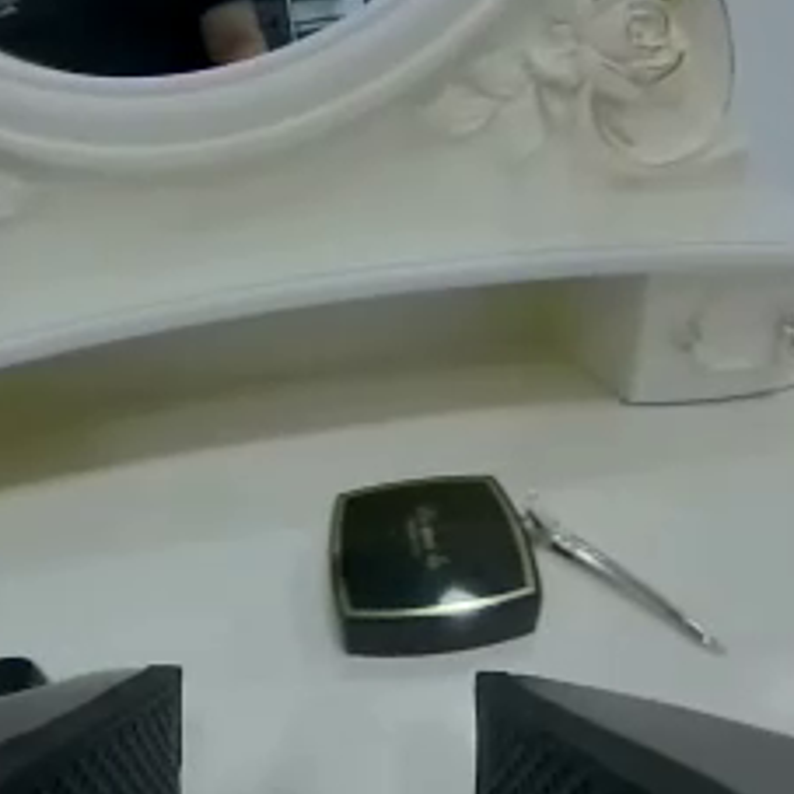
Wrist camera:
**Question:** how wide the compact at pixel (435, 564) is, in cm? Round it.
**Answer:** 7 centimetres.

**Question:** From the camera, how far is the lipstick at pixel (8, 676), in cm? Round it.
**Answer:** 14 centimetres.

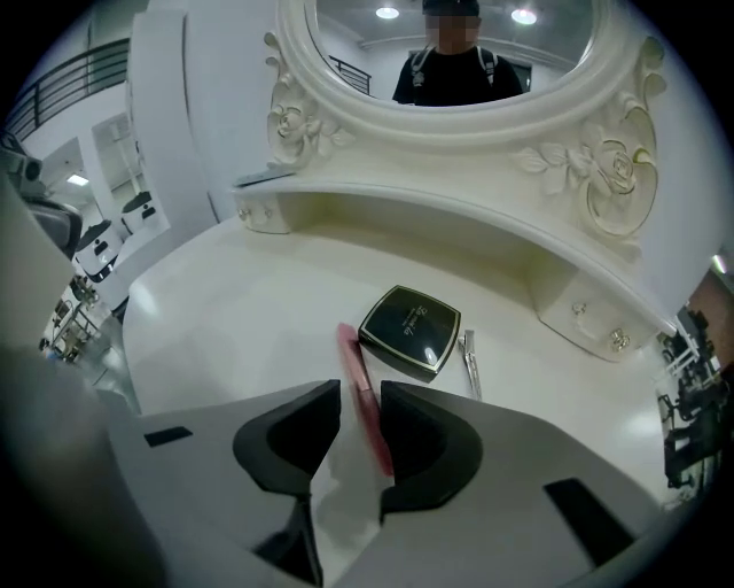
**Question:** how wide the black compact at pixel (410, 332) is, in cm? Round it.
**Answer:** 7 centimetres.

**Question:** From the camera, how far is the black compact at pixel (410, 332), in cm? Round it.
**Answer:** 12 centimetres.

